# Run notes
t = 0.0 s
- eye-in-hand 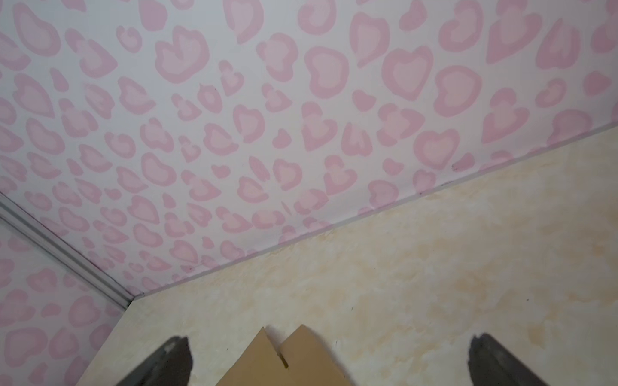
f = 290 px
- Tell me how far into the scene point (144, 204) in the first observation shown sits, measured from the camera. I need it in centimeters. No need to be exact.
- 65 centimeters
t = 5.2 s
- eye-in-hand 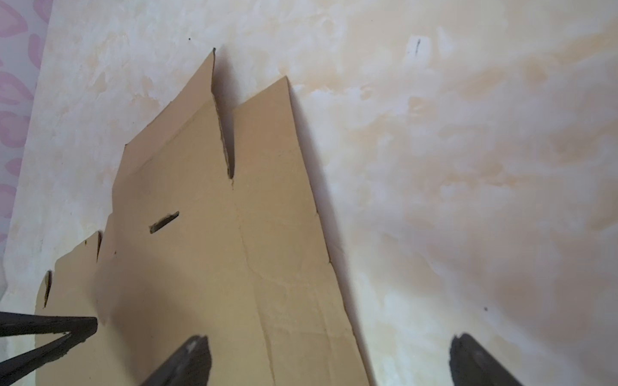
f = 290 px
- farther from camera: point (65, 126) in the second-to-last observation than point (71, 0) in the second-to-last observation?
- Yes
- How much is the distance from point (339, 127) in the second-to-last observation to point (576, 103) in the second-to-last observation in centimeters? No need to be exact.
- 35 centimeters
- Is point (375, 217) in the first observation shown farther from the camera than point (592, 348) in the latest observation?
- Yes
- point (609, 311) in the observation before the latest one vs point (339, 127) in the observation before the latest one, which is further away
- Point (339, 127) in the observation before the latest one
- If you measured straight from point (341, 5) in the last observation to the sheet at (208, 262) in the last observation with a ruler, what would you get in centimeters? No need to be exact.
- 17 centimeters
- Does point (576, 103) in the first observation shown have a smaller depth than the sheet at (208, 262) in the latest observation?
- No
